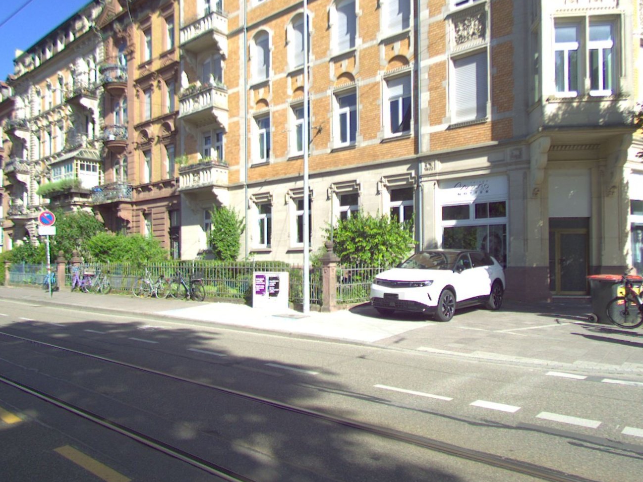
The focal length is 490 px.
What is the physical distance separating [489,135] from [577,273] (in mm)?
5051

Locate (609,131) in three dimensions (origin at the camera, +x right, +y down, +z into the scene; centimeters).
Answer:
(862, -321, 1529)

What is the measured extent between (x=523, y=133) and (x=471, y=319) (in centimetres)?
736

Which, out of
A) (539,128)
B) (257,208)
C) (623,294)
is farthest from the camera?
(257,208)

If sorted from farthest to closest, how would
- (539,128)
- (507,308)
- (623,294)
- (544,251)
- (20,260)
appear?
(20,260)
(544,251)
(539,128)
(507,308)
(623,294)

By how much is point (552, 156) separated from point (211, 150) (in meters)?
16.5

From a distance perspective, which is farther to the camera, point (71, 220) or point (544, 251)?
point (71, 220)

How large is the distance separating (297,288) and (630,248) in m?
10.4

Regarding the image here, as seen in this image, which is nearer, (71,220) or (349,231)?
(349,231)

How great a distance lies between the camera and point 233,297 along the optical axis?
50.5ft

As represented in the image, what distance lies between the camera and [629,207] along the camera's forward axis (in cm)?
1571

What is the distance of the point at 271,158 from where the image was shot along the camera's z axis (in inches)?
904

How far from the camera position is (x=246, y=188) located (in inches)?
944

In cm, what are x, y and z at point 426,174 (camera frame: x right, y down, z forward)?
(371, -229, 1782)

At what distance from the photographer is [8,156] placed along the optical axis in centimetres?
4488

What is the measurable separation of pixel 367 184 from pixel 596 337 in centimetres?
1172

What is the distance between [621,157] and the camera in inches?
587

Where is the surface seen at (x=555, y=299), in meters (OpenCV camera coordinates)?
(6.92, 1.69, 14.98)

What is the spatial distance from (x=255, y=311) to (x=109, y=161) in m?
24.3

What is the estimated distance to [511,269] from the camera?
51.9 feet

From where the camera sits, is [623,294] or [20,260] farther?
[20,260]

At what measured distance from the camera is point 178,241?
28.4 meters

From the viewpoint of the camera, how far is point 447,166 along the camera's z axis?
1729cm
